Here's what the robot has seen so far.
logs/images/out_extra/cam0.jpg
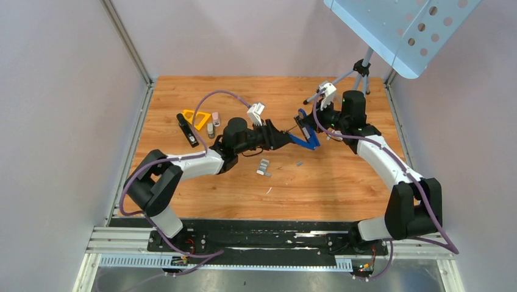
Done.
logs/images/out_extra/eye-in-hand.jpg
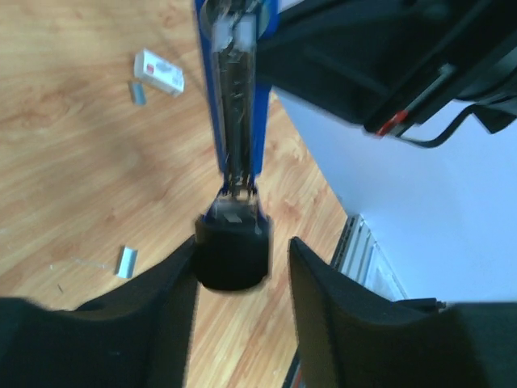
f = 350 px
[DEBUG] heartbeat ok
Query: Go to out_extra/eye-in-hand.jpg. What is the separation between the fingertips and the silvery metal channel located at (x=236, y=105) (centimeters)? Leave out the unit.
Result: 5.9
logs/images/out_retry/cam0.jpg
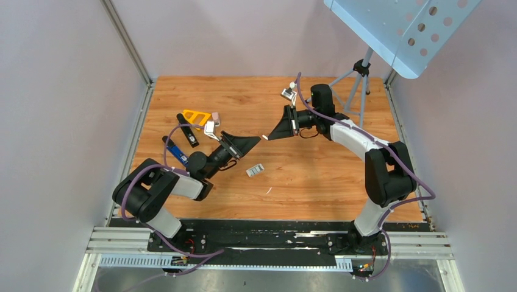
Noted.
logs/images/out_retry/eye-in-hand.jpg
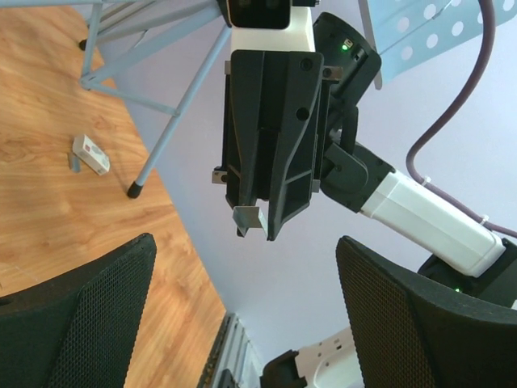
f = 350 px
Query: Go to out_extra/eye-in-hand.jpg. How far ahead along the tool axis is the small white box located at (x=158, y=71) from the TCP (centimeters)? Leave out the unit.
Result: 26.8
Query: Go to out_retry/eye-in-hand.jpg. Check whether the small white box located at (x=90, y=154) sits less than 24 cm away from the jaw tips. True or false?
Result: false
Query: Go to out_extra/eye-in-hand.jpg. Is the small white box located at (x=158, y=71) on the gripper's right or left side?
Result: left
